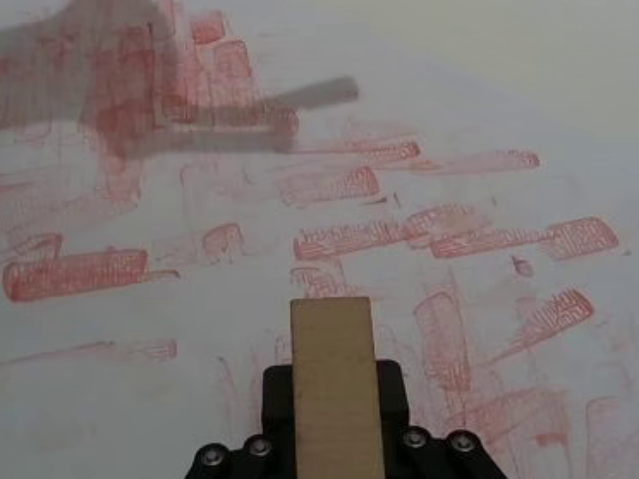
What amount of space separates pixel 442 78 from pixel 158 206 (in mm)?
96

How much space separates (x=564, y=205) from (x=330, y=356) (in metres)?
0.09

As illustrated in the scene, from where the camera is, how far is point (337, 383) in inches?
5.68

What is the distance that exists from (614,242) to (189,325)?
0.386 feet

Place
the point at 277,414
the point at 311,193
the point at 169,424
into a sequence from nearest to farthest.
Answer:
1. the point at 277,414
2. the point at 169,424
3. the point at 311,193

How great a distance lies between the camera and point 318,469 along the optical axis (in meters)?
0.14

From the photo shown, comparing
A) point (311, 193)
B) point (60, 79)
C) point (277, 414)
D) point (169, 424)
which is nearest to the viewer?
point (277, 414)

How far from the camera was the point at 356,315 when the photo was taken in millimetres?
151

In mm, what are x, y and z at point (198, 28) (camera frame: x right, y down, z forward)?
(-41, -71, 225)

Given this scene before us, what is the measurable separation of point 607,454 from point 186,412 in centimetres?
10.2

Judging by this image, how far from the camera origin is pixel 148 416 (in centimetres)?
17.4

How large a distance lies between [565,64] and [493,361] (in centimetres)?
10.5

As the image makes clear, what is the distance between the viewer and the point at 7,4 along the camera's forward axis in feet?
0.78

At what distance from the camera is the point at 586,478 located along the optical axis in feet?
0.51

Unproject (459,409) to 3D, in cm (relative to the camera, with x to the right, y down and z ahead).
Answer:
(3.4, 4.1, 16.4)

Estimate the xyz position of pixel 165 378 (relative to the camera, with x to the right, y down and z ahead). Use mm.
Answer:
(-40, 36, 177)

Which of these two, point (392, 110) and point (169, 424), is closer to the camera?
point (169, 424)

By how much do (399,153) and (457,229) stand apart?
0.03 metres

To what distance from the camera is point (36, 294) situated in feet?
0.63

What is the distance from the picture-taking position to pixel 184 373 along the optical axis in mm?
177

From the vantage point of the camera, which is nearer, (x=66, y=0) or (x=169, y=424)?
(x=169, y=424)

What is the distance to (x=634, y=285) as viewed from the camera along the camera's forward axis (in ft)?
0.59

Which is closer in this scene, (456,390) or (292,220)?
(456,390)
